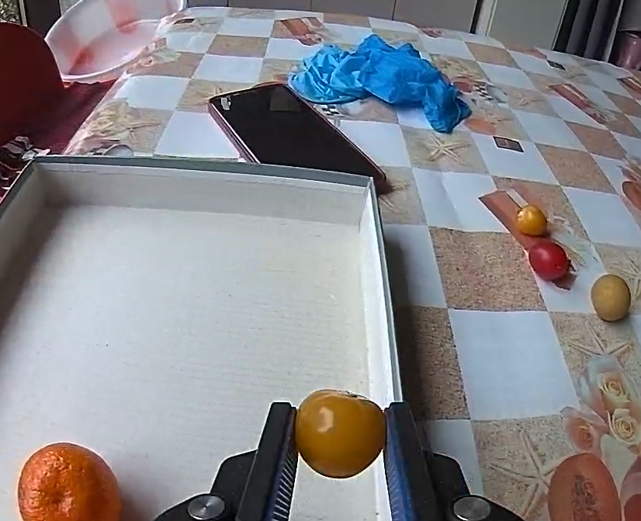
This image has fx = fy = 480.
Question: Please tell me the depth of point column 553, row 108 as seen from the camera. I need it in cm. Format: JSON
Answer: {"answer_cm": 47}

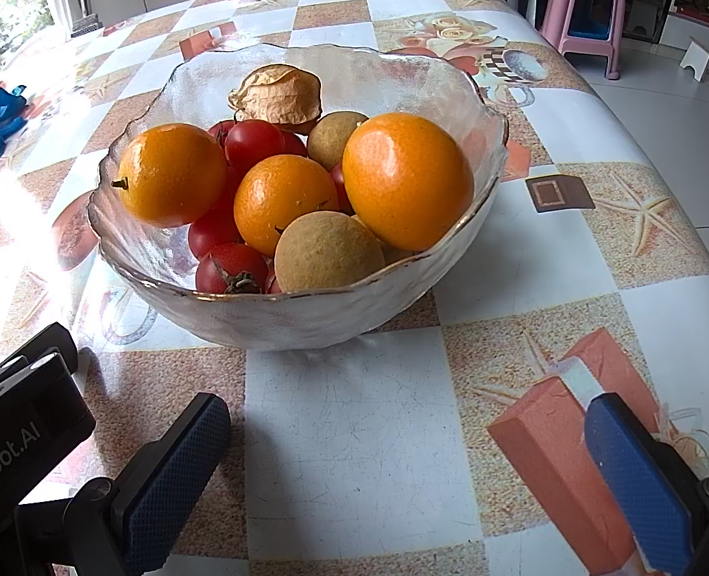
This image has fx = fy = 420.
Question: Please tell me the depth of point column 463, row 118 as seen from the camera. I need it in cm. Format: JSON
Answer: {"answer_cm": 13}

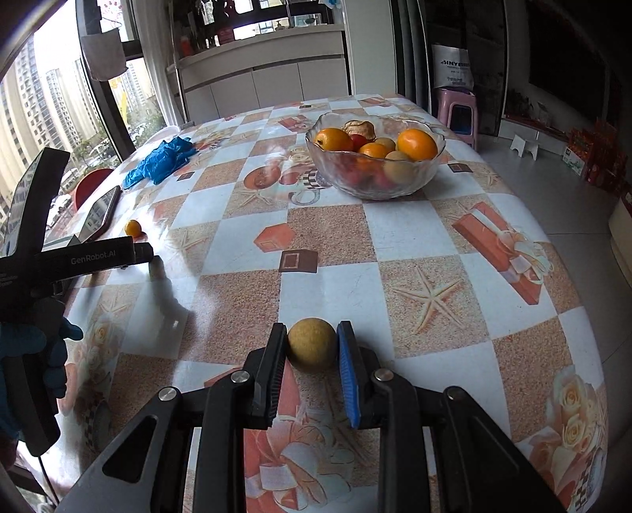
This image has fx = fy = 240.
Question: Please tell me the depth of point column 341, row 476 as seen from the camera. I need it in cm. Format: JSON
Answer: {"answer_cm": 8}

